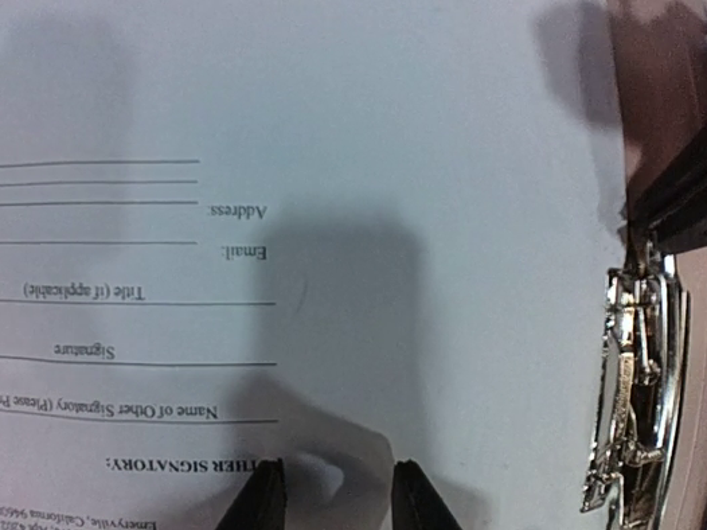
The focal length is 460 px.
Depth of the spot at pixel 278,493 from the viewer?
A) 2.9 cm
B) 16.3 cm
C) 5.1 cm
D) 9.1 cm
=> D
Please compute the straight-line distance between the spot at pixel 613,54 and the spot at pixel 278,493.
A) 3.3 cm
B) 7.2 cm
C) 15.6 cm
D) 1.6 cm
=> C
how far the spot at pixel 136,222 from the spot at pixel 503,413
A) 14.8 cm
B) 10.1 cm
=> B
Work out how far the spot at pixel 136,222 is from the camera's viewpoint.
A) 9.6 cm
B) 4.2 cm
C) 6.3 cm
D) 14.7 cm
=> A
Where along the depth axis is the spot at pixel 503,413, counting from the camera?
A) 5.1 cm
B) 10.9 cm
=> B
